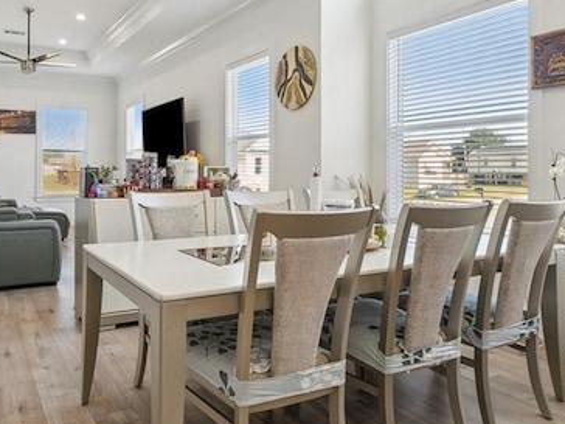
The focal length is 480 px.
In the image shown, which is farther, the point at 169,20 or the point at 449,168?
the point at 169,20

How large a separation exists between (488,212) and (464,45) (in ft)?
7.37

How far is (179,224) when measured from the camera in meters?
2.68

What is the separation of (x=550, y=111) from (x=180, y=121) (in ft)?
13.2

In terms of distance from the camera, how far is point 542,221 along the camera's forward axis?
7.33 feet

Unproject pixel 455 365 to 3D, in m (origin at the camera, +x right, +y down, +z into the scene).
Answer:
(0.67, 0.61, 2.11)

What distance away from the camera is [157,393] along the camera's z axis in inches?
58.3

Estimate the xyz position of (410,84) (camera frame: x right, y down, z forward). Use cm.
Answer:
(104, -108, 418)

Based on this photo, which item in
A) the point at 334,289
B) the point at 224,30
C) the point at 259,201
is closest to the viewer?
the point at 334,289

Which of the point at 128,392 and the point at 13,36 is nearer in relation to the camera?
the point at 128,392

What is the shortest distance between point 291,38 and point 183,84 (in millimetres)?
2323

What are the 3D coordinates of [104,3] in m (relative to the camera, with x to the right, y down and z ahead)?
(-2.22, -2.60, 5.52)

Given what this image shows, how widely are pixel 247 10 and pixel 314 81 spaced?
55.1 inches

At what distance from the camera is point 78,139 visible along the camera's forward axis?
27.9 feet

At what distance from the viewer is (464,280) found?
209 centimetres

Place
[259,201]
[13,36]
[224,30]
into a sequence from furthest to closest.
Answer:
[13,36]
[224,30]
[259,201]

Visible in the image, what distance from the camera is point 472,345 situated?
88.9 inches

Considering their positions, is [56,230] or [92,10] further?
[92,10]

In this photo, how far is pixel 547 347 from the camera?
264 cm

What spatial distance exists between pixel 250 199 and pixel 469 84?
1.99m

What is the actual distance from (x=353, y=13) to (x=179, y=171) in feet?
6.87

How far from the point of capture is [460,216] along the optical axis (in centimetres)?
188

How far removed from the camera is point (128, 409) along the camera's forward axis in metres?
2.21
